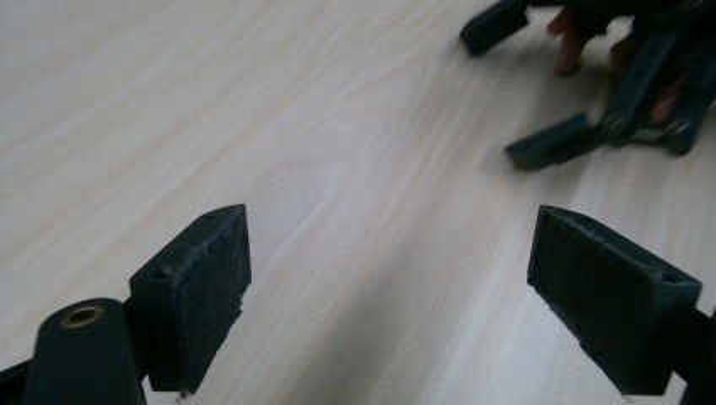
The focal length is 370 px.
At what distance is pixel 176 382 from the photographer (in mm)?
67

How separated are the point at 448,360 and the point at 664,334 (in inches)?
3.74

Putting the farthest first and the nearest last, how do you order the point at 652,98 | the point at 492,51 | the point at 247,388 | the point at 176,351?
the point at 492,51, the point at 652,98, the point at 247,388, the point at 176,351

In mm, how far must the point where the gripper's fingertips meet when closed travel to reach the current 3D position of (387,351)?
65

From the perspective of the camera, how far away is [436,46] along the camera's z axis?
0.248 m

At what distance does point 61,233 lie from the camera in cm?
16.0

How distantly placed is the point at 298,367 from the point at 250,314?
0.094ft

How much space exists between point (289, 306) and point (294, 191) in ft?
0.184

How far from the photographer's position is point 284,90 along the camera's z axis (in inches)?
8.44

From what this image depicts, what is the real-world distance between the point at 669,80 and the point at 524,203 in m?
0.081

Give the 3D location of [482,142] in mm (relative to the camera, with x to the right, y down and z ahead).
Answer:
(72, -34, 208)

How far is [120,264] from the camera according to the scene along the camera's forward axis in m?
0.155

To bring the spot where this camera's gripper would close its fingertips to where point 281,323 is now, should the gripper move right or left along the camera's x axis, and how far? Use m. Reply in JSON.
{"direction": "left", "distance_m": 0.041}

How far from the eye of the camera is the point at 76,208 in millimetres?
166

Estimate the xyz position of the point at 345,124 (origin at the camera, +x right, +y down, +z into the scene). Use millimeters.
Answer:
(-6, -44, 206)

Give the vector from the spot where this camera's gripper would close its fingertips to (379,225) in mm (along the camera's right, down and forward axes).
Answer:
(0, 5, 63)

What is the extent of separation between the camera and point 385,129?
0.678ft

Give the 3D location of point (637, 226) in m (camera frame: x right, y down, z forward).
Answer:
(0.147, 0.013, 0.189)

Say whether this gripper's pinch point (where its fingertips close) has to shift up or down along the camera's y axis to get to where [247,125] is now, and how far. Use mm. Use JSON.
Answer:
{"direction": "up", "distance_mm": 48}

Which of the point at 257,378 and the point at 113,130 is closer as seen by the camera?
the point at 257,378

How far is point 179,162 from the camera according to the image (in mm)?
183

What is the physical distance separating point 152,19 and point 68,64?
0.058 metres

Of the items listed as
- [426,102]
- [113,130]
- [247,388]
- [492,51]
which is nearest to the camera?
[247,388]

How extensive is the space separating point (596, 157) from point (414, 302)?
143mm

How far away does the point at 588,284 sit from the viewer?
0.077 m

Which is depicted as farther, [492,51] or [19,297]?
[492,51]

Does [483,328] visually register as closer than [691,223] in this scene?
Yes
